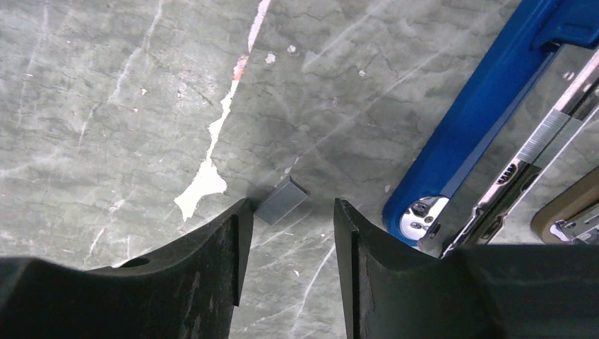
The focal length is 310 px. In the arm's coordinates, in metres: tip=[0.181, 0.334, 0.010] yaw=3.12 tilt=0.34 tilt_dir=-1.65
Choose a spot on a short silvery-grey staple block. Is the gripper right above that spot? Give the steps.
Short silvery-grey staple block: at (283, 199)
Spot straight below the gripper: (293, 203)
Error right in the image ≈ -0.005 m
Error up in the image ≈ 0.003 m
Image right, in the arm's axes = (cos(yaw), sin(yaw)) = (cos(3.12), sin(3.12)) = (-1.000, 0.022)
Image up, in the arm's axes = (-sin(yaw), cos(yaw)) = (-0.022, -1.000)
Move = error right * image right + error up * image up = -0.005 * (-1.000, 0.022) + 0.003 * (-0.022, -1.000) = (0.005, -0.003) m
New position = tip + move = (0.181, 0.334) + (0.005, -0.003) = (0.186, 0.331) m
Length of the move = sqrt(0.005^2 + (-0.003)^2) = 0.006 m
Lined up (within 0.02 m)? 0.006 < 0.02, so yes
